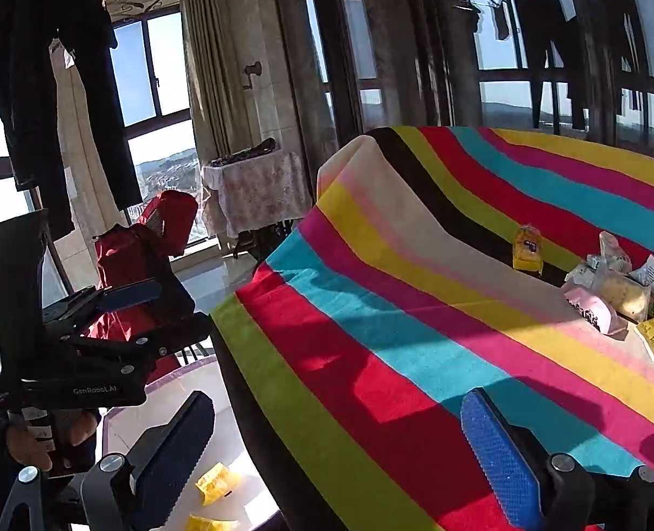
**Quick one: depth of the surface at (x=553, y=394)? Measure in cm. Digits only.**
20.2

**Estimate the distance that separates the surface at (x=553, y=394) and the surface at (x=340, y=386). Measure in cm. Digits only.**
17.7

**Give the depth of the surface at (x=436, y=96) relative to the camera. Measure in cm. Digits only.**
94.9

